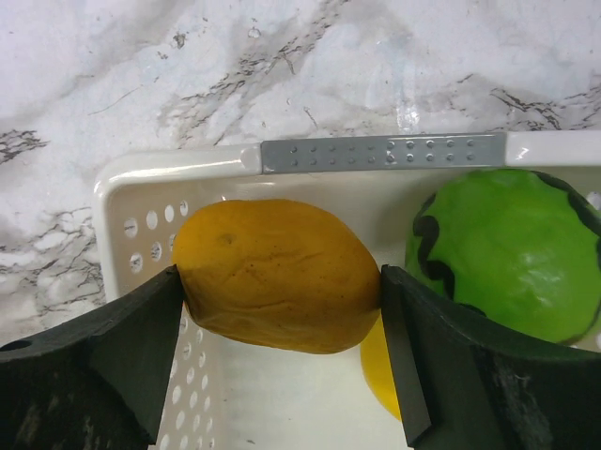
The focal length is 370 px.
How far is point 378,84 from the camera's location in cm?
19.4

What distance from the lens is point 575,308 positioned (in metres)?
0.13

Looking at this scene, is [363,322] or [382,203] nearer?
[363,322]

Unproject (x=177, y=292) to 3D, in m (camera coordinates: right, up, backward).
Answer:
(-0.044, -0.023, -0.127)

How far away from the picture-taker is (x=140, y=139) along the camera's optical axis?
0.21 meters

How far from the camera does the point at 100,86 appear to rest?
0.21 meters

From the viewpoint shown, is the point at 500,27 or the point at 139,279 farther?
the point at 500,27

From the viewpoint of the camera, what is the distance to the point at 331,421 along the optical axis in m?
0.24

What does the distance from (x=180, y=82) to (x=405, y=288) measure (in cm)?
16.7

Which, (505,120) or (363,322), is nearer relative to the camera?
(363,322)

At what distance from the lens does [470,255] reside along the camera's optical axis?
133 millimetres

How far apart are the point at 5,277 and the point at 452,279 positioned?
0.899 ft

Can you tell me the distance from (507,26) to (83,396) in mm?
227

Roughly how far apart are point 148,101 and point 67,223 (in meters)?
0.09

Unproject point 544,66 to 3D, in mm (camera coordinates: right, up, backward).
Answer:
(122, 82, -185)

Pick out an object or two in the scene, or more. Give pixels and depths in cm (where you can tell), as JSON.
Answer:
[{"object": "orange-yellow fruit", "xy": [277, 254], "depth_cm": 12.9}, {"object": "green striped fruit", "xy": [502, 254], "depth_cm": 12.8}, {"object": "white basket", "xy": [142, 187]}]

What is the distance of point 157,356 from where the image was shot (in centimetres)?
10.6

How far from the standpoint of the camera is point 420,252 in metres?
0.15
